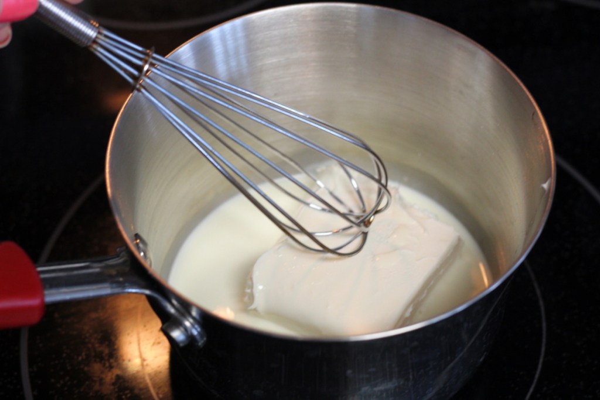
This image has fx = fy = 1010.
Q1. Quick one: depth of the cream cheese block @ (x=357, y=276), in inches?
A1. 16.2 inches or so.

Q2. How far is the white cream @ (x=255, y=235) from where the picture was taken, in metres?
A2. Somewhere near 0.462 metres.

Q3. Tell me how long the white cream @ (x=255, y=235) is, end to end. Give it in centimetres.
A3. 13.8 centimetres or so.

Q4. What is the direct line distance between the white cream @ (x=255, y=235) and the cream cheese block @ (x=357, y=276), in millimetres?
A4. It comes to 68 millimetres.

